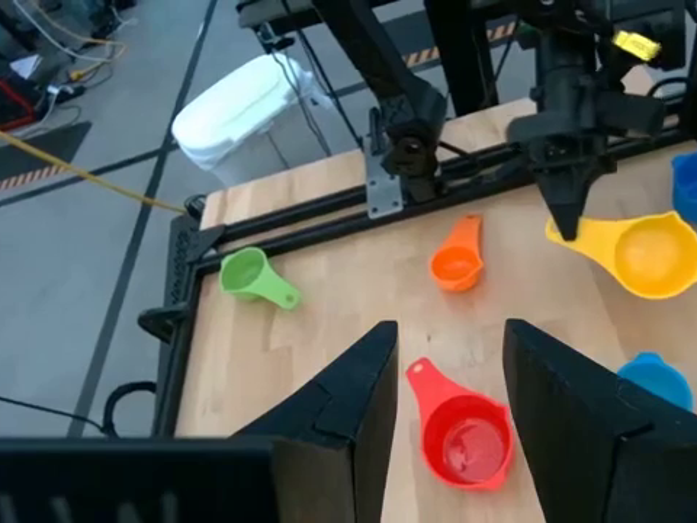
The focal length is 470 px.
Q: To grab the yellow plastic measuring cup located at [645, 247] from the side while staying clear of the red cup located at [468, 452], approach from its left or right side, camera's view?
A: Right
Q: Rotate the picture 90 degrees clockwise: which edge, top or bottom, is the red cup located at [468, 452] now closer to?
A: Bottom
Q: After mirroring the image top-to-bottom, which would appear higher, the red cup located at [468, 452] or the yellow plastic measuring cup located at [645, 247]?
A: The red cup
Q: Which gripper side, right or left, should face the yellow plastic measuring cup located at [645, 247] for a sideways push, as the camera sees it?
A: Right
